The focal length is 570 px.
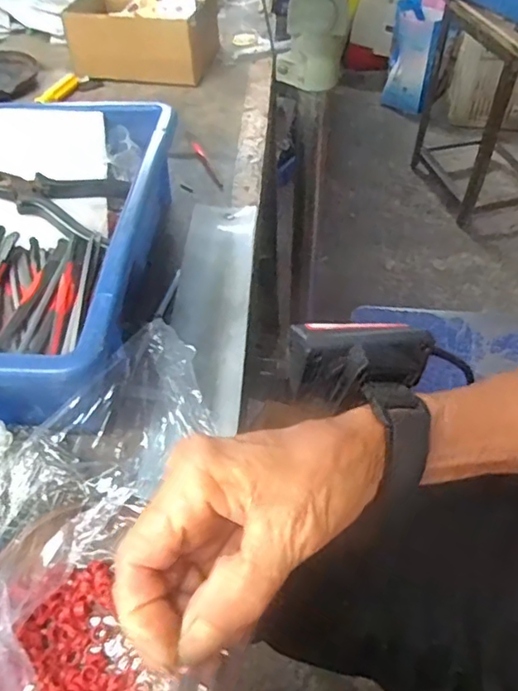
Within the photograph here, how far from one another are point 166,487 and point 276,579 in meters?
0.052

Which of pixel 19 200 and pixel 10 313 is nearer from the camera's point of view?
pixel 10 313

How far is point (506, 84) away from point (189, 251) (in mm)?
1042

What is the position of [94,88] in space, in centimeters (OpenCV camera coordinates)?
(-18.7, -29.2, 63.9)

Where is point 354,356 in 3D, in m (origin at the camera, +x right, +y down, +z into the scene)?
(0.044, 0.005, 0.259)

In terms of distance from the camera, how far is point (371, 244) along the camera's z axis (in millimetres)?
1413

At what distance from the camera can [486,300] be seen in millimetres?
1297

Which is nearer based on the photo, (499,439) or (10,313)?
(499,439)

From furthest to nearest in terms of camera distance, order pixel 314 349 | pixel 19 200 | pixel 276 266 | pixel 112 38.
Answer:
1. pixel 276 266
2. pixel 112 38
3. pixel 19 200
4. pixel 314 349

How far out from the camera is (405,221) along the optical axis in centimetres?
150.0

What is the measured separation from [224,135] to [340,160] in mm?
1184

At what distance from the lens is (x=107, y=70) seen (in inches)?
24.91

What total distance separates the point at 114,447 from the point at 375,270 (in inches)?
44.09

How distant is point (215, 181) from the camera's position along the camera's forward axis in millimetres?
511

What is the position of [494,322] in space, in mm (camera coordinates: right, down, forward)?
(456, -45, 1096)

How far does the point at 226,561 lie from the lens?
19.9 cm

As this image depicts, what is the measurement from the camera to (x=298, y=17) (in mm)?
542

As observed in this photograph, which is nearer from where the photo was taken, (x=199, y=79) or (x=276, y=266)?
(x=199, y=79)

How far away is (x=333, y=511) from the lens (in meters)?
0.212

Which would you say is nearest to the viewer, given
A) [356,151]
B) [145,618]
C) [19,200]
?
[145,618]

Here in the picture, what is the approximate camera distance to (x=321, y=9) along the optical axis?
0.534 meters

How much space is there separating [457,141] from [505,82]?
1.944 ft

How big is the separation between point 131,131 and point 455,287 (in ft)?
3.424
